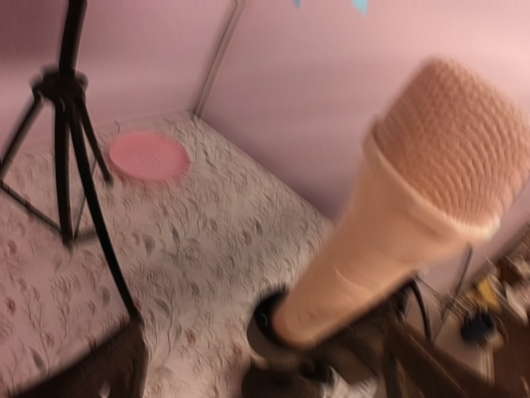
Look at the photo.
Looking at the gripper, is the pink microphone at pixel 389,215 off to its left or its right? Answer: right
